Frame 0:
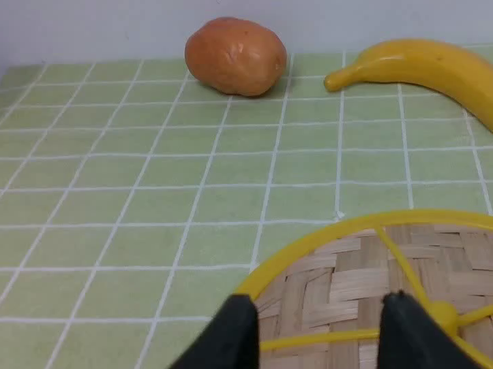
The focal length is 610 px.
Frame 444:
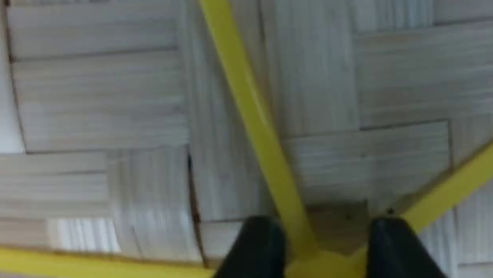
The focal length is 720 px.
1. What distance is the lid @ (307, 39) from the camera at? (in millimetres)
Close to 120 mm.
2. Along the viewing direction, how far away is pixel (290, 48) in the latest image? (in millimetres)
120 mm.
